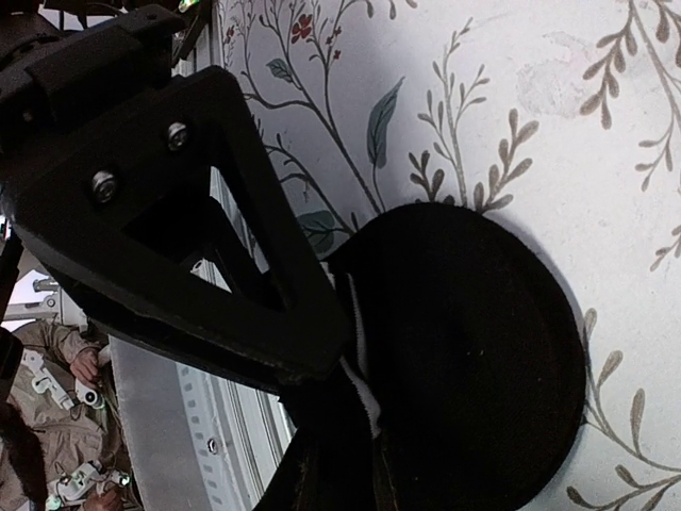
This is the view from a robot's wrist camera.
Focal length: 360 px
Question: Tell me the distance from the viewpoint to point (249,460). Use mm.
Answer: 158mm.

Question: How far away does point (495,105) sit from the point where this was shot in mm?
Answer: 78mm.

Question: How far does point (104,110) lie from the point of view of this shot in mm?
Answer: 67mm.

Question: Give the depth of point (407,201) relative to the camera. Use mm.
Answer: 98mm.

